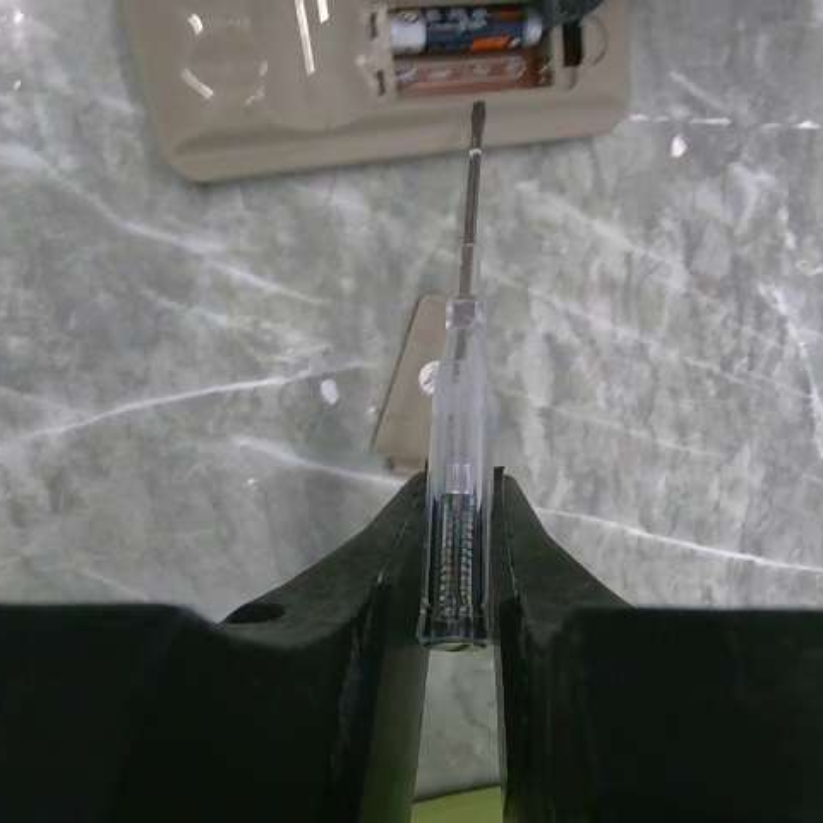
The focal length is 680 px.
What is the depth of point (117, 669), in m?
0.033
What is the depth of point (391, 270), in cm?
20.8
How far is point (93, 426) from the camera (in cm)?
19.3
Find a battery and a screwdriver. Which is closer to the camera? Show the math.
Battery: at (441, 30), depth ~ 17.2 cm
Screwdriver: at (456, 624), depth ~ 11.1 cm
Depths: 11.1 < 17.2
Closer: screwdriver
